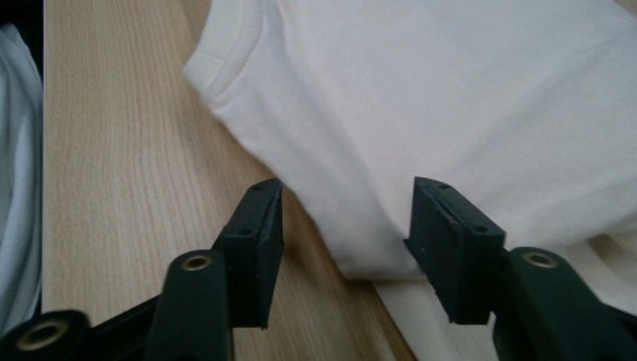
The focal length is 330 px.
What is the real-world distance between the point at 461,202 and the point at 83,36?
20.0 cm

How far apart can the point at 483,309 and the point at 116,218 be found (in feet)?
0.426

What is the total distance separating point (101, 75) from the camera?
159 mm

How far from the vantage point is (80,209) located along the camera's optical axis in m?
0.128

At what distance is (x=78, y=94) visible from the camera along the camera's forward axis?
0.500 ft

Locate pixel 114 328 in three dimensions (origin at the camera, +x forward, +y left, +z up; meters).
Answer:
(0.063, 0.039, -0.029)

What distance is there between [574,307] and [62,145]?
7.03 inches

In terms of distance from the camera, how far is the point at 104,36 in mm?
172

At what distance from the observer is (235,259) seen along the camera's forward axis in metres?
0.070

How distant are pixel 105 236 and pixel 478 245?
5.05 inches

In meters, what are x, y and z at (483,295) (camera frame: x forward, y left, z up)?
(0.073, -0.038, -0.026)

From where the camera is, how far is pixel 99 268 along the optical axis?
11.9 centimetres

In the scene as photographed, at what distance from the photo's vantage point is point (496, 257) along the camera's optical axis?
0.231 ft

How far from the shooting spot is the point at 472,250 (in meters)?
0.070

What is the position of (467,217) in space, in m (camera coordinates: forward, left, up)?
(0.075, -0.035, -0.008)

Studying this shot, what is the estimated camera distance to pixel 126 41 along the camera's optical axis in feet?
0.564
